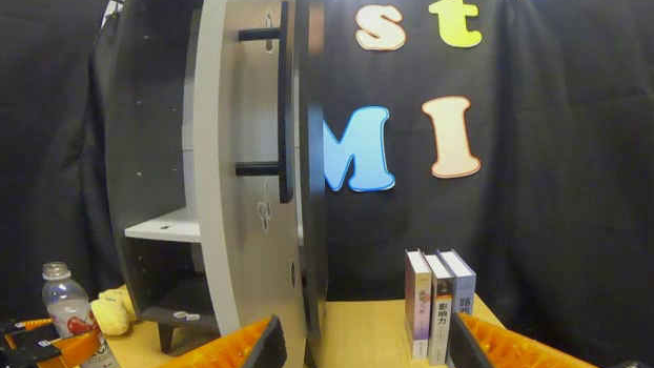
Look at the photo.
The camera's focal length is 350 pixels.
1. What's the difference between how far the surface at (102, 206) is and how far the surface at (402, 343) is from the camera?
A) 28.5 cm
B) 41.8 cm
A
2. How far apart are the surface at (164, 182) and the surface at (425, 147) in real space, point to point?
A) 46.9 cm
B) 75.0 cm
B
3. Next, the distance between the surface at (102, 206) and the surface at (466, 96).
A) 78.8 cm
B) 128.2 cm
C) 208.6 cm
B
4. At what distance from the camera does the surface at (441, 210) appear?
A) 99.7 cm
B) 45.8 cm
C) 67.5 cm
A
